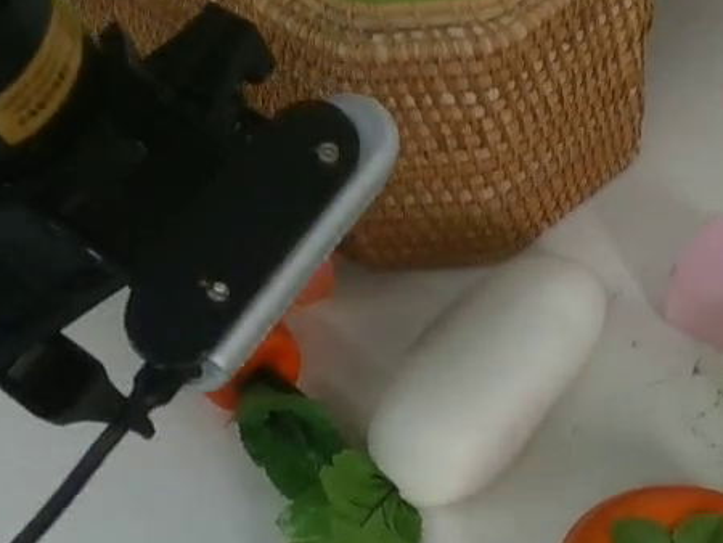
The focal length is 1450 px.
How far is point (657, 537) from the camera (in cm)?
46.4
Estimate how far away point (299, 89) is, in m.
0.551
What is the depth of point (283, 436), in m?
0.546
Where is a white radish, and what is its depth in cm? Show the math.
Pixel: (495, 362)
Edges: (424, 331), (544, 418)
Apparent size = sqrt((544 - 424)^2 + (418 - 331)^2) = 148 px
Actual size ≈ 5.5 cm
Distance = focal length * actual size / apparent size = 1450 * 5.5 / 148 = 53.9 cm
